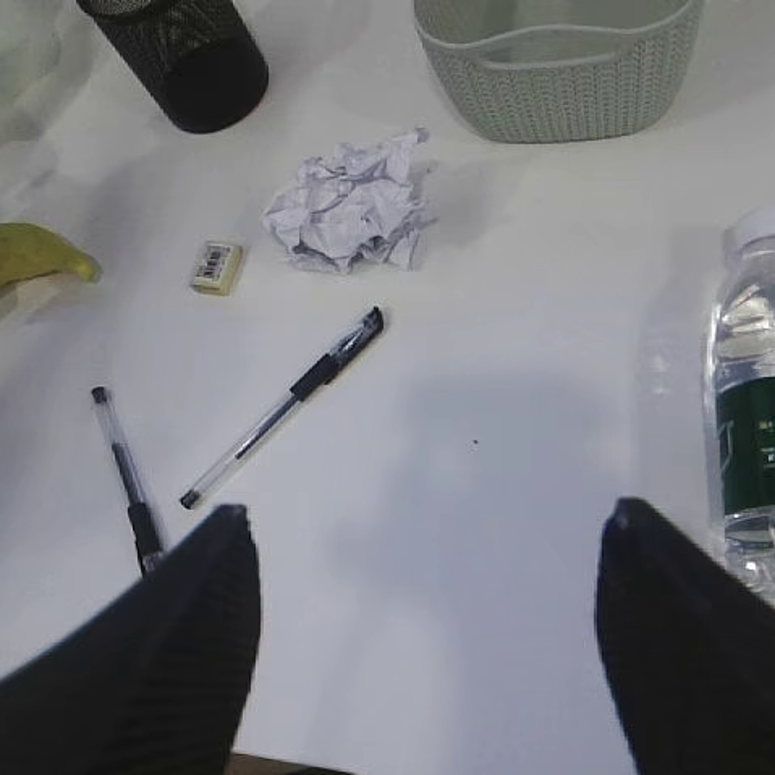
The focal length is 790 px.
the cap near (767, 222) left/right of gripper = right
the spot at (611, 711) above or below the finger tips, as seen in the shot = below
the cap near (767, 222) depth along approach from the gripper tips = 26.7 centimetres
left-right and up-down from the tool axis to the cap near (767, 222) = 16.8 centimetres to the right and 2.5 centimetres down
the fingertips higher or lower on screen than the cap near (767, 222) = lower
